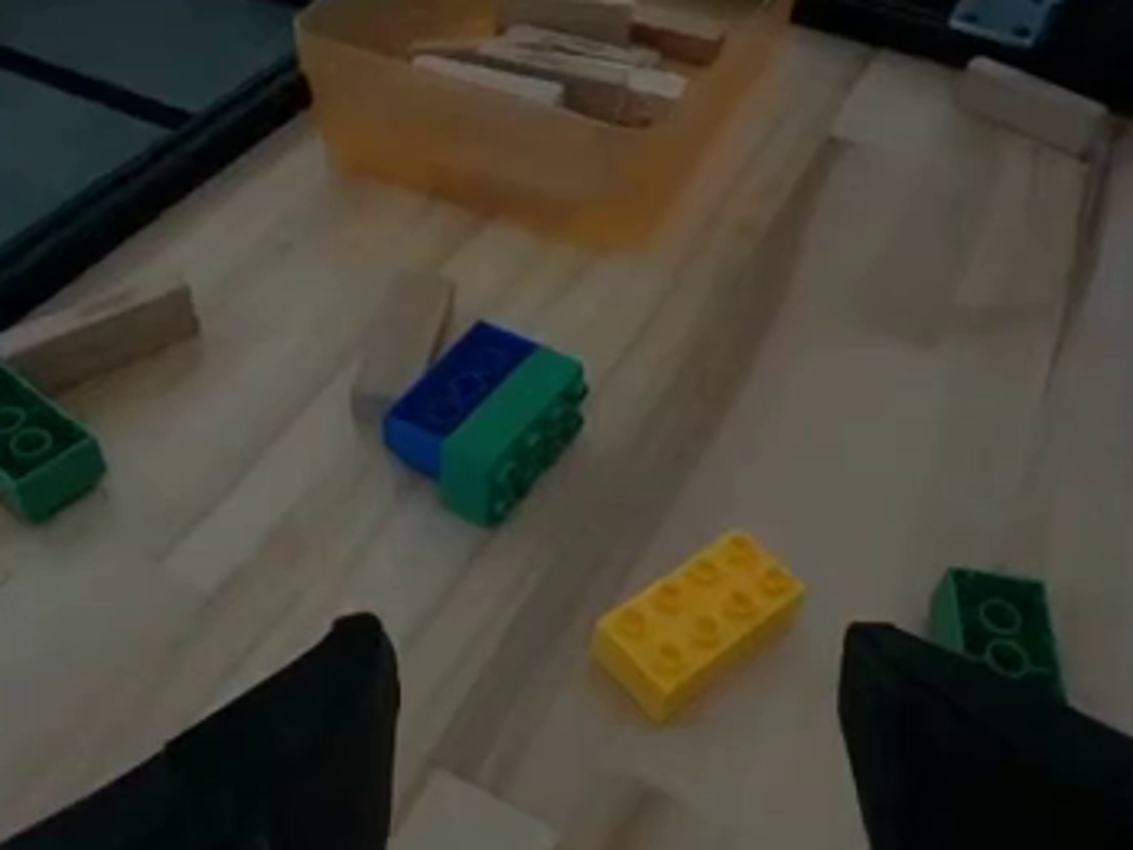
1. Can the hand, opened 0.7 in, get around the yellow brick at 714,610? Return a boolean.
False
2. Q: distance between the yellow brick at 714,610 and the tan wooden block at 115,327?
About 9.9 in
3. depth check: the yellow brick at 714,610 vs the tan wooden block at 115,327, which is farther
The tan wooden block
